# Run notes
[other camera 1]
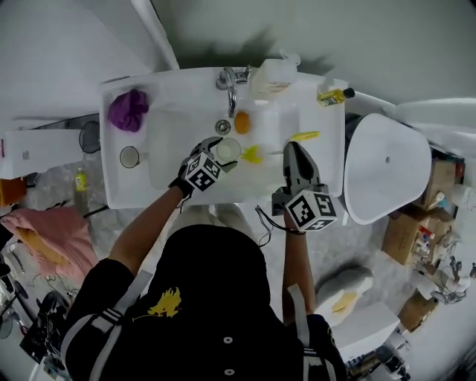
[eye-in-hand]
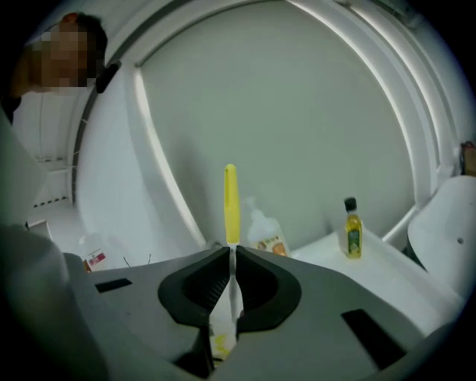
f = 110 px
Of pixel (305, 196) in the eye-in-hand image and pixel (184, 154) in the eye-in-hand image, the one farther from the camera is pixel (184, 154) in the eye-in-hand image.
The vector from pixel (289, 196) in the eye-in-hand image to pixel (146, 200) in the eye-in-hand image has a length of 26.1 inches.
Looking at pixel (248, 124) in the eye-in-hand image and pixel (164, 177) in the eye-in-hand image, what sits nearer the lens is pixel (248, 124) in the eye-in-hand image.
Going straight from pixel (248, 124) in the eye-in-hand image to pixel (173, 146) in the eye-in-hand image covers 16.6 inches.
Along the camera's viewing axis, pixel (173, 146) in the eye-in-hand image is 22.0 inches out.
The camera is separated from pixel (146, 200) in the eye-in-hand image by 17.6 inches.
